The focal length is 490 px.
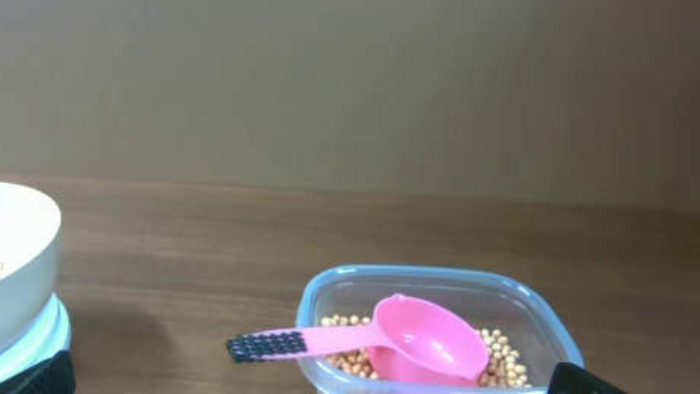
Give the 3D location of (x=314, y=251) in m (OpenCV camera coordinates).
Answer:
(-0.037, 0.055, 0.498)

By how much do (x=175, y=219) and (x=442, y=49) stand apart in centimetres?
35.9

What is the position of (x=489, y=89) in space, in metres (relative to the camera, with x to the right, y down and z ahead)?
(0.163, -0.127, 0.595)

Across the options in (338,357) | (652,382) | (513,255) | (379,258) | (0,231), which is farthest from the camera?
(513,255)

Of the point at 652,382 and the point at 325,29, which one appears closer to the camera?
the point at 652,382

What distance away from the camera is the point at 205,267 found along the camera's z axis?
45.0cm

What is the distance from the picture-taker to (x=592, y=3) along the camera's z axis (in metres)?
0.56

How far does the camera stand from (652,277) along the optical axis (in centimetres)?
51.5

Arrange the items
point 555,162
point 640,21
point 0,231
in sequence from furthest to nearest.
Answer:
point 555,162, point 640,21, point 0,231

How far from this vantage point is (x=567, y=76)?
59.4 cm

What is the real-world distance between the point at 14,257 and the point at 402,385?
0.960ft

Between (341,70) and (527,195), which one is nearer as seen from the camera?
(341,70)

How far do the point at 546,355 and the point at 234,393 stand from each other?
20.0cm

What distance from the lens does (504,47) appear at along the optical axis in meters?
0.58

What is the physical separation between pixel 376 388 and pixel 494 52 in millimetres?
451

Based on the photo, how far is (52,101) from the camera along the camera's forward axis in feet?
1.87

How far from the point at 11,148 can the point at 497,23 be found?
610 millimetres

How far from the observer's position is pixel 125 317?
1.235 feet

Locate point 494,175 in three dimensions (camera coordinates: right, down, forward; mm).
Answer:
(182, -27, 642)

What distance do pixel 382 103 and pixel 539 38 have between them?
18.9 centimetres

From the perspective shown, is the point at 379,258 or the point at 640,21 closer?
the point at 379,258

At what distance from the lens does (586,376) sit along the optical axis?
0.284 ft

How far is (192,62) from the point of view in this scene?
0.56 meters
